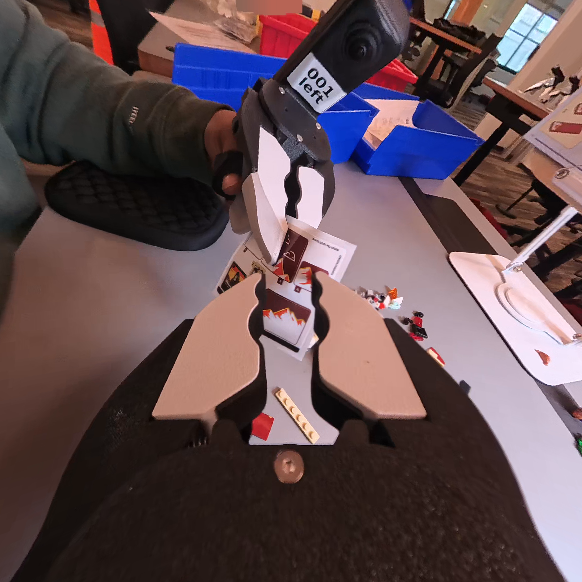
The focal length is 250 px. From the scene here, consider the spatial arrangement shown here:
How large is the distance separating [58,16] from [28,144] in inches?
155.66

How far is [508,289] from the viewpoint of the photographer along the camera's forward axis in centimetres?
39.6

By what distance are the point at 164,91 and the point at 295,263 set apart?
0.818 feet

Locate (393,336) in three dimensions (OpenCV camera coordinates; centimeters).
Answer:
(3.6, 1.6, 8.7)

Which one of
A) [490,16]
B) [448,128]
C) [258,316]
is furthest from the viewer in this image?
[490,16]

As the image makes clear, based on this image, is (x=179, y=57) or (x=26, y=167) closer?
(x=26, y=167)

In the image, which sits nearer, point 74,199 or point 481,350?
point 74,199

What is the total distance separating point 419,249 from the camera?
0.416 metres

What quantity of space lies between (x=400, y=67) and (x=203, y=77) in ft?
2.078

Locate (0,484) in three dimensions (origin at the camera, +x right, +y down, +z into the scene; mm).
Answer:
(-168, 111, 142)

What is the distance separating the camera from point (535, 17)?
13.651ft

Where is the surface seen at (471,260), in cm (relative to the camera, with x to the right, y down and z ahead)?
(31.3, -5.3, 43.4)

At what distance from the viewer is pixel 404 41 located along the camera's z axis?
0.505 feet

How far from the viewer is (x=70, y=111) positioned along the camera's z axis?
0.257 m

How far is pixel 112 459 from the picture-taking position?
54mm

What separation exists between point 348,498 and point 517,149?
5.916 m

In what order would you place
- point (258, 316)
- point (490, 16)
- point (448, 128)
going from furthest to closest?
point (490, 16) → point (448, 128) → point (258, 316)

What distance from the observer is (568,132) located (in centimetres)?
30.9

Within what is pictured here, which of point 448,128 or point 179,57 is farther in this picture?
point 448,128

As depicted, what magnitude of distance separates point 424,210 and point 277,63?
40.3 cm

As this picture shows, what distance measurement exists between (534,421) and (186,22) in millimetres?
1170

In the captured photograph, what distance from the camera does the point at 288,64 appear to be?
190mm

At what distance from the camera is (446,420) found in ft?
0.202
